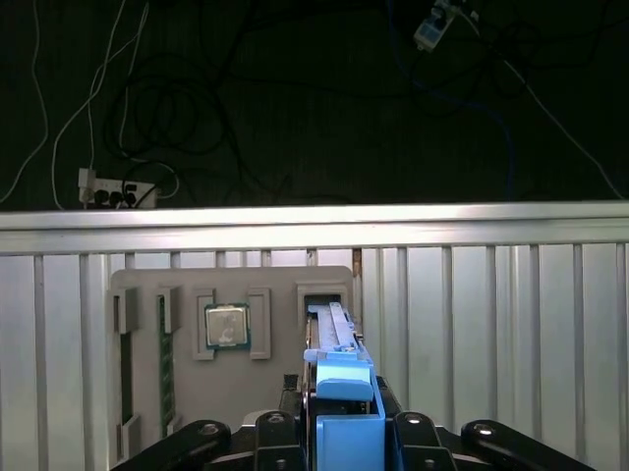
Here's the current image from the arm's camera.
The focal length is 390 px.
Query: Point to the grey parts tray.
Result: (197, 284)
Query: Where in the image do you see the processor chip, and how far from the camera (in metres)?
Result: (225, 327), 0.320m
